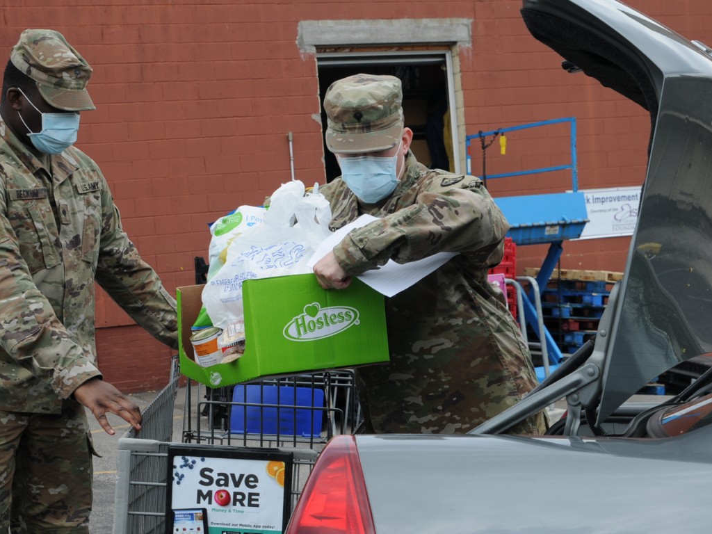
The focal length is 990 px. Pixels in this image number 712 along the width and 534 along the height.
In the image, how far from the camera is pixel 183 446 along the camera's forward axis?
8.11 ft

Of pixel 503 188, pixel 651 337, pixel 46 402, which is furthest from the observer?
pixel 503 188

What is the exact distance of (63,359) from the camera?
2791mm

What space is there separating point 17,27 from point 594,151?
6754mm

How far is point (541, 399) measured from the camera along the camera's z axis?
2.10 meters

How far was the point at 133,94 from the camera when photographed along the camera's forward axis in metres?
10.1

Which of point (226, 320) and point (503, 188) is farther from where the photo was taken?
point (503, 188)

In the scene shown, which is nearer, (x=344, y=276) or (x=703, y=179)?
(x=703, y=179)

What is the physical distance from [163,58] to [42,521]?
768 cm

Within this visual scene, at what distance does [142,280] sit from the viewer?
3588 mm

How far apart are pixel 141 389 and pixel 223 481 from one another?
26.3ft

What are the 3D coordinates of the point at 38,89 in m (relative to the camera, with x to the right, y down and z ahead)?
(-1.01, -0.56, 3.10)

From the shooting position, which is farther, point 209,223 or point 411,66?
point 411,66

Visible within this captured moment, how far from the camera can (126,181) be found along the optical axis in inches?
399

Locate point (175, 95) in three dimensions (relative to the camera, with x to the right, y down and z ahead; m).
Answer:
(-1.89, -1.79, 10.29)

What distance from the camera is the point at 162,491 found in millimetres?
2567

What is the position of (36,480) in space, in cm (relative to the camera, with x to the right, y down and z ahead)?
(-105, 70, 322)

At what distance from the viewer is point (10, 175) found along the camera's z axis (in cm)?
306

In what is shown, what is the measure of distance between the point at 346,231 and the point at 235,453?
0.65m

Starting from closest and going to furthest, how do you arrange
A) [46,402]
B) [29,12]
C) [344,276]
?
[344,276], [46,402], [29,12]

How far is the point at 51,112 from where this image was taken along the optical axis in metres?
3.11

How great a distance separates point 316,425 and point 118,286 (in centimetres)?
93

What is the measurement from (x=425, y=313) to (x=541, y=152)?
9.27 metres
